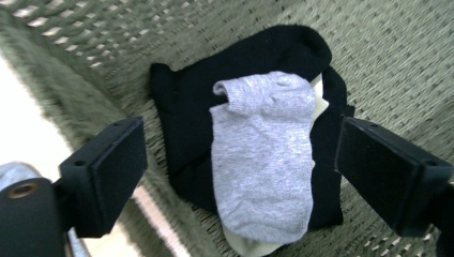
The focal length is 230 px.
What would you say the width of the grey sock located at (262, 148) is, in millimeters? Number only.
76
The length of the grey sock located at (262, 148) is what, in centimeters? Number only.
11.8
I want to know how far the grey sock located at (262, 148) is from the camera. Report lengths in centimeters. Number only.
17.6
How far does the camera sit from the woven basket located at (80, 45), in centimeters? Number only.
16.2
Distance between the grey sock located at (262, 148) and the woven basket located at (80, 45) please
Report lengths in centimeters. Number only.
15.0
